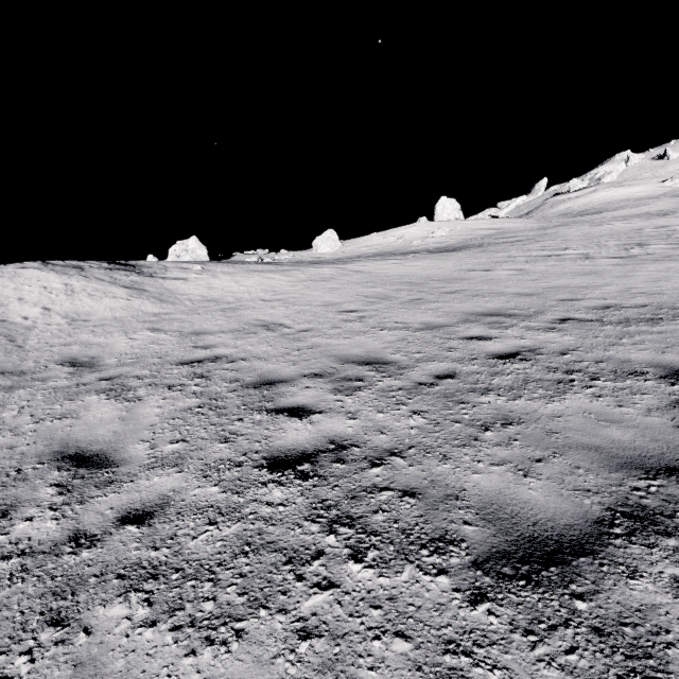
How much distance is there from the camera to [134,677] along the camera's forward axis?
1.79 m

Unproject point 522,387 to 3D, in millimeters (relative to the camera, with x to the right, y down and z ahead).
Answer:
(2474, 653, 4590)

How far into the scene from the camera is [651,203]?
5338 cm

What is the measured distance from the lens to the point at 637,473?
2818 millimetres

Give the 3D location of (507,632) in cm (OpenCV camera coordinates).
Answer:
(89, 155, 179)

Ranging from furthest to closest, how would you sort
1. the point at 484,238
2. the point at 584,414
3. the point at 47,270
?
the point at 484,238 > the point at 47,270 > the point at 584,414

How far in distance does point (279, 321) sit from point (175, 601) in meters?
7.62

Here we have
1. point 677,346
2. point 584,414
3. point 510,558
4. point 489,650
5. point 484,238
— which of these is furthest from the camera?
point 484,238

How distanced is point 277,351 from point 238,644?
17.7 feet

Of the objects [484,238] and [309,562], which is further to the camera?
[484,238]

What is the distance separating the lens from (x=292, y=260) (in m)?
31.9

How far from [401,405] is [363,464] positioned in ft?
4.16

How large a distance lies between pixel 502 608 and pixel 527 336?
5.60 m

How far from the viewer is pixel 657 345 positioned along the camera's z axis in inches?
217

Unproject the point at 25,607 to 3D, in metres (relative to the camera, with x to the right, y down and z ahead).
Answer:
(-2.06, 1.76, 2.23)

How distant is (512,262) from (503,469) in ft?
51.9

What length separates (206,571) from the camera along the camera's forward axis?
237 centimetres

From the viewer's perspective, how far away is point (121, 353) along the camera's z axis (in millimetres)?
7516

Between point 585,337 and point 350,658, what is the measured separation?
6.51 meters

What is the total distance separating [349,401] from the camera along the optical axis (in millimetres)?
4664

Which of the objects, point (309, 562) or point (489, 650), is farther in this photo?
point (309, 562)

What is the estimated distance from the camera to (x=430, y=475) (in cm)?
308

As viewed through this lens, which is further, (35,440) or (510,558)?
(35,440)
